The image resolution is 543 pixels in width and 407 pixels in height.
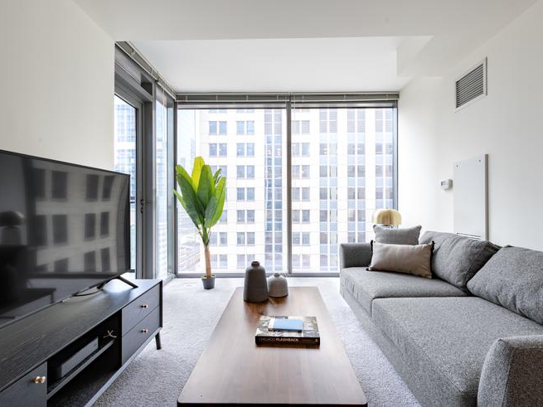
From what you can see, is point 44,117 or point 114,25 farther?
point 114,25

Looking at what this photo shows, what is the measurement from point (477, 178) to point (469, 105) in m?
0.71

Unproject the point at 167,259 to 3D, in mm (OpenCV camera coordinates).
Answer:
(-1437, 771, 4234)

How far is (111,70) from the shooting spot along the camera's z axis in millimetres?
2515

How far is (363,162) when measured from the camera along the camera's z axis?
173 inches

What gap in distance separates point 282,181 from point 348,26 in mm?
2297

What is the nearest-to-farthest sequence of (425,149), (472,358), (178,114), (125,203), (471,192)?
(472,358) < (125,203) < (471,192) < (425,149) < (178,114)

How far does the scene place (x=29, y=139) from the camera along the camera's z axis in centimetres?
171

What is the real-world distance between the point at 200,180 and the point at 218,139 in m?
0.97

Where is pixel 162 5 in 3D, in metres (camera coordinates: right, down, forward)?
(-0.76, -1.39, 2.13)

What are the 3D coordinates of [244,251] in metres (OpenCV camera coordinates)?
(-0.38, 0.70, 4.42)

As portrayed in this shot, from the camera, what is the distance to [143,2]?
2104 mm

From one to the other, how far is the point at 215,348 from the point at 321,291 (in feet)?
7.80

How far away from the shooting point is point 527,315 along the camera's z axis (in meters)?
1.59

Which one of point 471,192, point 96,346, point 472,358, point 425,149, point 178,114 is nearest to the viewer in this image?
point 472,358

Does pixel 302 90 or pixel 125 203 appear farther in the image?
pixel 302 90

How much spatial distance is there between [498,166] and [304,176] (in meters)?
2.35

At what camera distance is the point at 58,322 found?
59.2 inches

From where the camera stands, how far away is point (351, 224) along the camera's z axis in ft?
14.4

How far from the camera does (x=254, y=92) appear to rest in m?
4.25

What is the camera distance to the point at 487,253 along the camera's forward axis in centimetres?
213

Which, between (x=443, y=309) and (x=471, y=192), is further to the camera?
(x=471, y=192)

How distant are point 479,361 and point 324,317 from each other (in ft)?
2.58
